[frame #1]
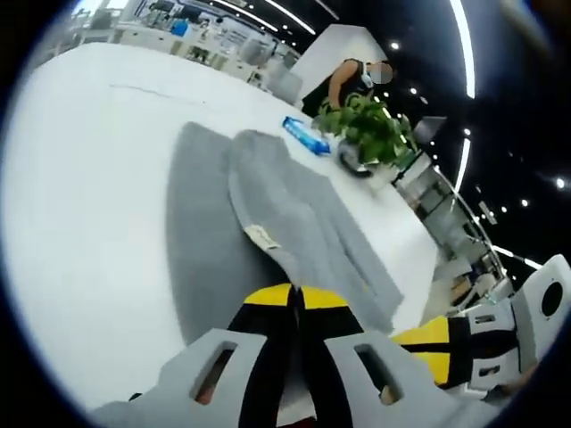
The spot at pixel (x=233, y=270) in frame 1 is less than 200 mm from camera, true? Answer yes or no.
Yes.
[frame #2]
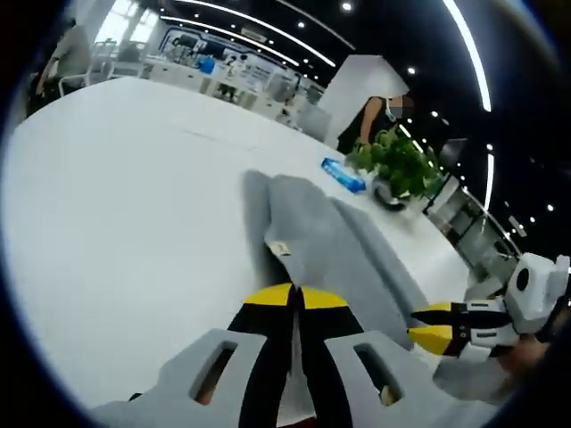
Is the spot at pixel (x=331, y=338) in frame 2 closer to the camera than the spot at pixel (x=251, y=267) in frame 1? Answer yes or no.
Yes.
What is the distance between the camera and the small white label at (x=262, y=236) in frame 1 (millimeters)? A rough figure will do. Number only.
180
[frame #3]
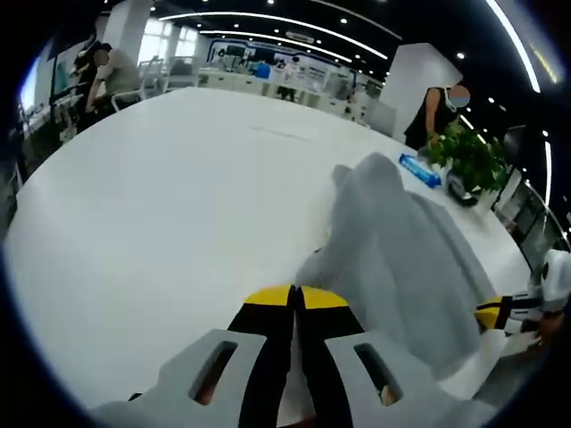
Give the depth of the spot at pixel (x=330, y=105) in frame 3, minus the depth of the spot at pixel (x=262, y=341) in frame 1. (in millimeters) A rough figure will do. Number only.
2320
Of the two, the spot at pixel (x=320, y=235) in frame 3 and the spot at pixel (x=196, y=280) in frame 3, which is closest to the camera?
spot at pixel (x=196, y=280) in frame 3
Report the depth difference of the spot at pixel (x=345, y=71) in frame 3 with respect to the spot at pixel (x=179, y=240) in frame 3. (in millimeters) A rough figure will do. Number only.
4288
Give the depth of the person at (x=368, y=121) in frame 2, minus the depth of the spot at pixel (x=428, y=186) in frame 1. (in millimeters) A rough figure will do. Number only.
-3201
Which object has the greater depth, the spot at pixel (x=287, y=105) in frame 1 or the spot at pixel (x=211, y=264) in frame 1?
spot at pixel (x=287, y=105) in frame 1
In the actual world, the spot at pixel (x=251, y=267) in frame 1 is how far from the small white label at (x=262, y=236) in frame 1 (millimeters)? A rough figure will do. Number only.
32
